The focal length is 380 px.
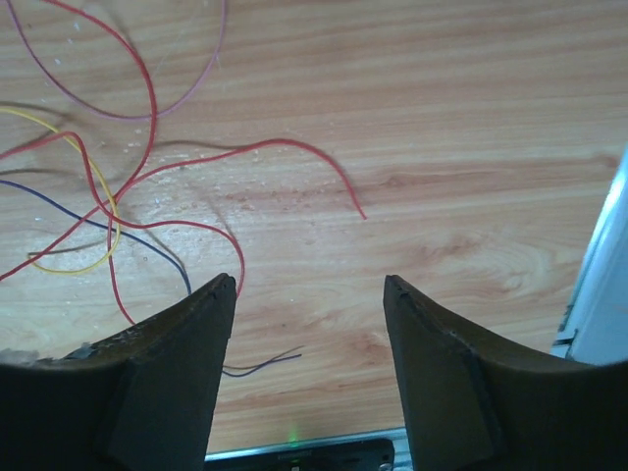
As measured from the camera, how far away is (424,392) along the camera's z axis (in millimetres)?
102

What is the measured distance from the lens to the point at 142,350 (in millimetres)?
75

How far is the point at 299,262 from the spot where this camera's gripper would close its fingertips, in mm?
106

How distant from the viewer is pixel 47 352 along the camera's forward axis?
274mm

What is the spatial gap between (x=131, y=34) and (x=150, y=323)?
150mm

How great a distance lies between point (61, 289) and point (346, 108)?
21.4cm

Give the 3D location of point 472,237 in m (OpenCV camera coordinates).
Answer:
(0.110, 0.003, 0.259)

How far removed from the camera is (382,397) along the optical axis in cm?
34.1

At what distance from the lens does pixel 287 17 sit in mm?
180

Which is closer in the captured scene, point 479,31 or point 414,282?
point 479,31

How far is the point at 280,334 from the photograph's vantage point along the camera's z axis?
11.30 inches

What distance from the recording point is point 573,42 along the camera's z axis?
0.20 m

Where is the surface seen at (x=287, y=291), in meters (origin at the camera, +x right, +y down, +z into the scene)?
(-0.017, 0.041, 0.267)

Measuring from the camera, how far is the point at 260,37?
0.18 m

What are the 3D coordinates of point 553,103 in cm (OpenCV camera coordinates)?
(13.9, -7.4, 21.6)

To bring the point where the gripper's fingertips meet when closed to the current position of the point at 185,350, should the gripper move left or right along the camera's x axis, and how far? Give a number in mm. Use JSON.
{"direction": "left", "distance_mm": 23}

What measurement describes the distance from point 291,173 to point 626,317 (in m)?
0.32

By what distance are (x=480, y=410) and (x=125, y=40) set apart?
20.3cm

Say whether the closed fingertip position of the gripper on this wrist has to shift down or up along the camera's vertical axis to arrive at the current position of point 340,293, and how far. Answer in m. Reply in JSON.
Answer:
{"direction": "down", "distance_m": 0.024}

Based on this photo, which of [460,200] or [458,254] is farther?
[458,254]

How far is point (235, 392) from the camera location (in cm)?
31.7

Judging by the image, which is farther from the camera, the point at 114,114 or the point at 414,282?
the point at 414,282

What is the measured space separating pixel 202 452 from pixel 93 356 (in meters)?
0.06

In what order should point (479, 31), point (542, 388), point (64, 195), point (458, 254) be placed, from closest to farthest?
point (542, 388) → point (479, 31) → point (64, 195) → point (458, 254)

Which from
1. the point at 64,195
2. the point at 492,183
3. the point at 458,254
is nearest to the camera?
the point at 64,195

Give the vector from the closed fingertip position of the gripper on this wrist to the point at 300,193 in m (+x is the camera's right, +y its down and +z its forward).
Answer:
(0.000, -0.043, 0.080)

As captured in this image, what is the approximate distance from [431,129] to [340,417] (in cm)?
26.8
